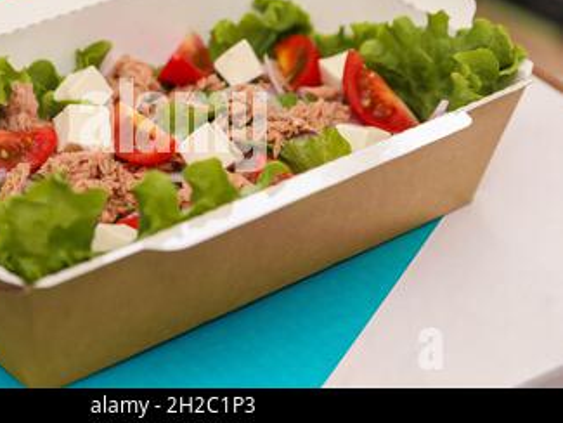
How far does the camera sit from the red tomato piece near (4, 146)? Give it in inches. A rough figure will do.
22 in.
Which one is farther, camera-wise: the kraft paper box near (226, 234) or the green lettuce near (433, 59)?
The green lettuce.
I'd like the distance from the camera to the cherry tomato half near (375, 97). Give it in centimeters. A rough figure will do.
59 cm.
